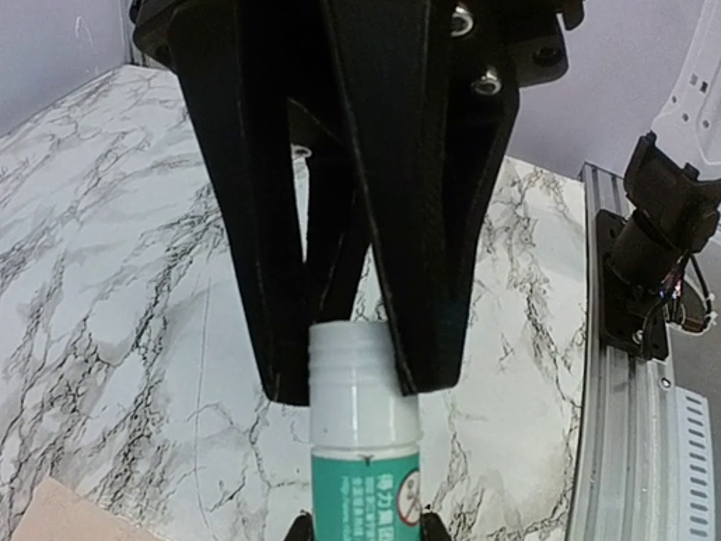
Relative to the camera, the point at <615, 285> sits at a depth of 39.1 centimeters.
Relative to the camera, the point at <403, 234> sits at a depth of 6.7 centimeters.
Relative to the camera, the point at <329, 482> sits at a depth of 7.1 centimeters.
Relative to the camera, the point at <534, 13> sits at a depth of 9.6 centimeters.
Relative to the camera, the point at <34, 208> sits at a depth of 39.0 centimeters.
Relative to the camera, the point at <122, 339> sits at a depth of 30.2 centimeters.
